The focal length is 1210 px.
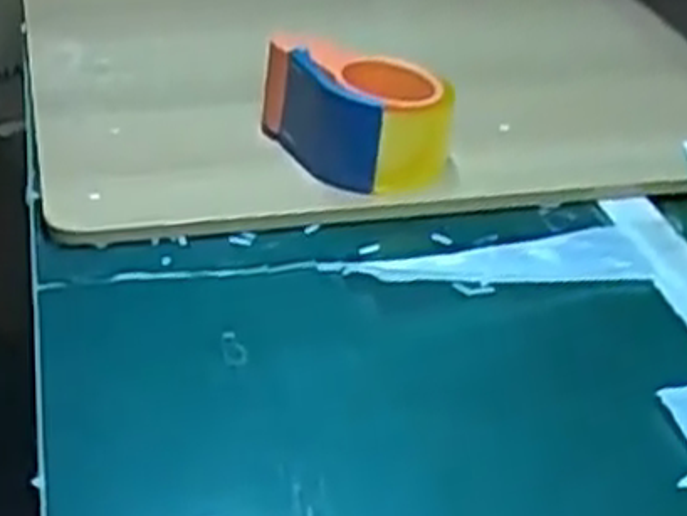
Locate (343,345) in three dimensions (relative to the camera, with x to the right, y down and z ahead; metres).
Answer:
(0.000, 0.053, 0.737)

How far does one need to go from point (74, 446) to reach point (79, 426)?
16 mm

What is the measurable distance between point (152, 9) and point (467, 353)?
603mm

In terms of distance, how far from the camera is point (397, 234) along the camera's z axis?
0.85m

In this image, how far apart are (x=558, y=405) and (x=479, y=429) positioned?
0.05 m

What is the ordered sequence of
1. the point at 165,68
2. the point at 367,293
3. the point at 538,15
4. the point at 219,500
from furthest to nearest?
1. the point at 538,15
2. the point at 165,68
3. the point at 367,293
4. the point at 219,500

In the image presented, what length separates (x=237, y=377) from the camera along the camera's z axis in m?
0.71

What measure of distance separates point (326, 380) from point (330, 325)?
55 mm

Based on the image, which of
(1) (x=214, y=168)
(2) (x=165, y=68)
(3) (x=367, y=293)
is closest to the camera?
(3) (x=367, y=293)

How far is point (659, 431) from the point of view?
67.6cm

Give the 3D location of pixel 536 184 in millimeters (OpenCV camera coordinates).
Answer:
(146, -56, 916)

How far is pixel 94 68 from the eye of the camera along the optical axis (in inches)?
40.75

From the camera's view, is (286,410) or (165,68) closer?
(286,410)

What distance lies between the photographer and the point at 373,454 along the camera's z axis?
65.1cm

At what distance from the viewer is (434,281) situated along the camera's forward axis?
0.80 metres

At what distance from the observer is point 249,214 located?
0.85 meters

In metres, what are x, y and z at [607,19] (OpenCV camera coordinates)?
(0.250, -0.226, 1.156)

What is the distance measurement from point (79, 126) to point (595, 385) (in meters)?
0.47

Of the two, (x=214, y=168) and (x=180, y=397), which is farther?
(x=214, y=168)

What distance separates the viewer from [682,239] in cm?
86.4

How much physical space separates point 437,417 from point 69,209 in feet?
1.02

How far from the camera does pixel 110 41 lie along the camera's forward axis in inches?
42.49

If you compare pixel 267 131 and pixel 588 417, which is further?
pixel 267 131
